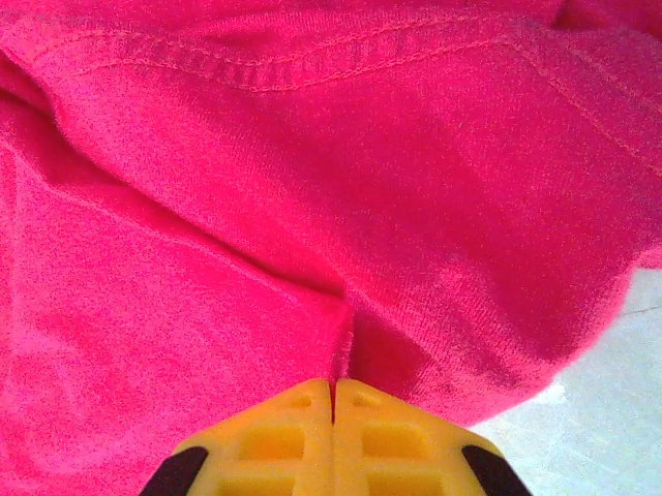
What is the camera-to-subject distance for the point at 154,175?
0.360 feet

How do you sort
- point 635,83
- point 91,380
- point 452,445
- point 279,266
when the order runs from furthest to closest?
point 91,380 > point 279,266 > point 635,83 > point 452,445

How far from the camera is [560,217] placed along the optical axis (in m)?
0.10

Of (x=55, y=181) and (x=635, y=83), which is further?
(x=55, y=181)

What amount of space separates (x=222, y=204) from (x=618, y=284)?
0.10 m

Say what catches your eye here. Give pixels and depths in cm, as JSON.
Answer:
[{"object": "red cloth", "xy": [310, 207], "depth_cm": 10.1}]

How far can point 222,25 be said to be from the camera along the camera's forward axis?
10.2cm

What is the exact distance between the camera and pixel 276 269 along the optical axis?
4.43 inches

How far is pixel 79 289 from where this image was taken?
5.31 inches

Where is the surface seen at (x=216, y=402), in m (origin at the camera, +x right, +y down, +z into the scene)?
(-0.035, 0.050, 0.131)

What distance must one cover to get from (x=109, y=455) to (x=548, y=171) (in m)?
0.18

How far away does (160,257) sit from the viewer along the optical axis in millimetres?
123

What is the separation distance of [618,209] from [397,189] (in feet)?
0.16

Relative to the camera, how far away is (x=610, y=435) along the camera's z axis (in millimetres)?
113

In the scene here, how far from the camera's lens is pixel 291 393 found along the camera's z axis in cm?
8.2

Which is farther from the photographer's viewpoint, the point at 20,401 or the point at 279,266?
the point at 20,401

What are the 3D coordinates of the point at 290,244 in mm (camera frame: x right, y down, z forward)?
(-10, -1, 108)

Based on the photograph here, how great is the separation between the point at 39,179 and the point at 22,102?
0.03 metres
